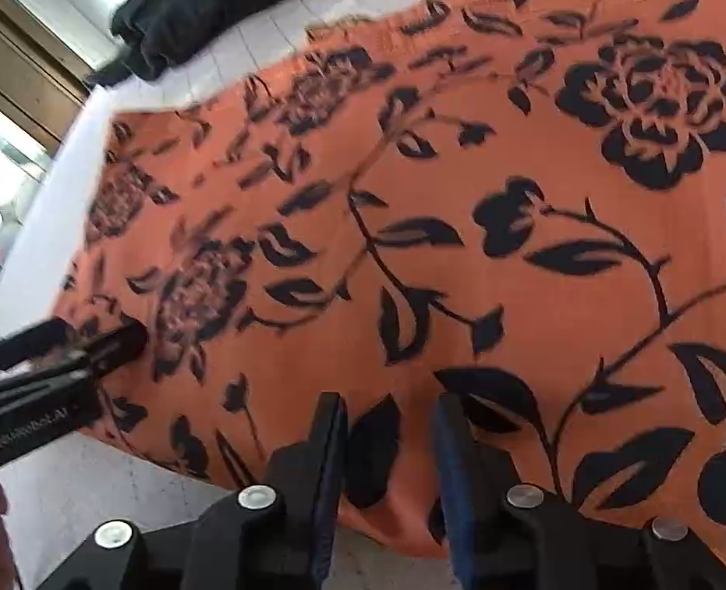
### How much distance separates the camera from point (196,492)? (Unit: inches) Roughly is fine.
~7 inches

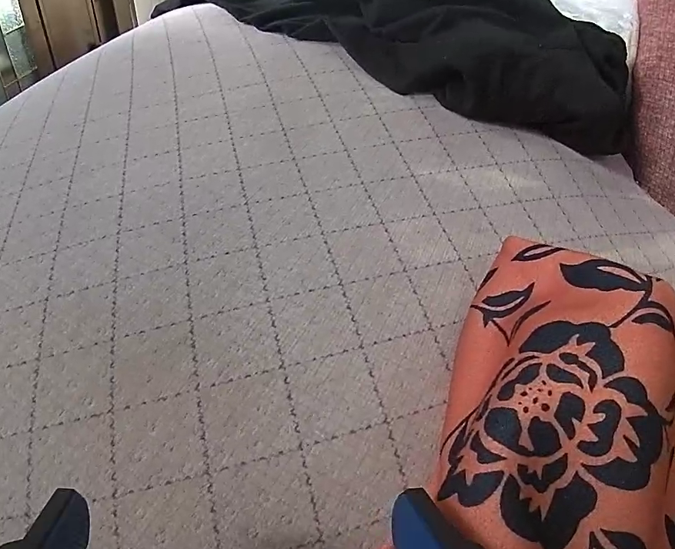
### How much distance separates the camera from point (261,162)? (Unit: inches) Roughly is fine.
~11 inches

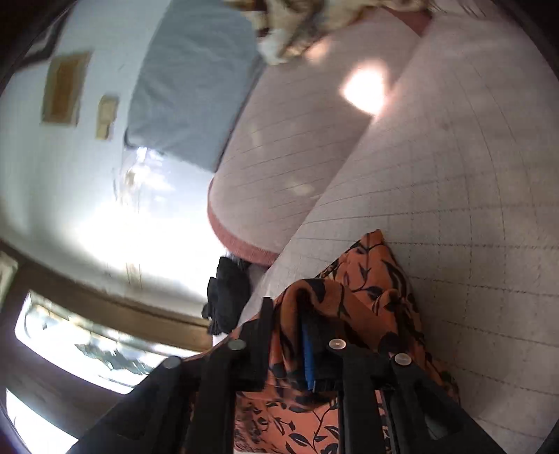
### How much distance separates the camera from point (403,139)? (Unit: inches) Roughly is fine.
~9 inches

